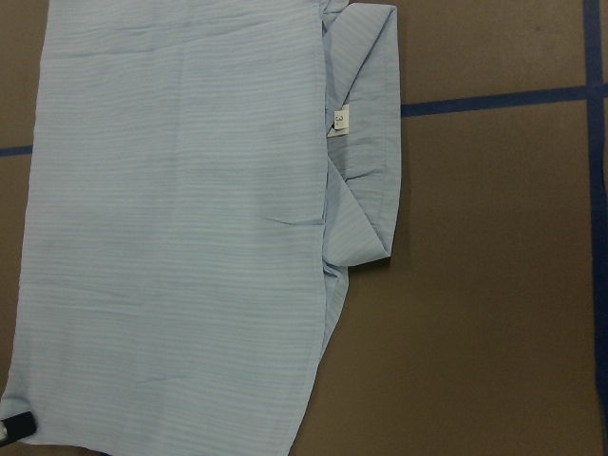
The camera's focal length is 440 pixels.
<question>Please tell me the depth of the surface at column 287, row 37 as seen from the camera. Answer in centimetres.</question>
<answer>About 38.7 centimetres.</answer>
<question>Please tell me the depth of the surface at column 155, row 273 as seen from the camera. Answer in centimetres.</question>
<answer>About 40.2 centimetres.</answer>
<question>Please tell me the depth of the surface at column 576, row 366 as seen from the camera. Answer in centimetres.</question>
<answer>About 27.9 centimetres.</answer>
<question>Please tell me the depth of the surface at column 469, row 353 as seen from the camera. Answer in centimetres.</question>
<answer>About 30.2 centimetres.</answer>
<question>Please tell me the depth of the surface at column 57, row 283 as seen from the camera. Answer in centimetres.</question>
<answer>About 44.1 centimetres.</answer>
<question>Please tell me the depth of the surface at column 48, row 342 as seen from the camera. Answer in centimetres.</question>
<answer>About 43.3 centimetres.</answer>
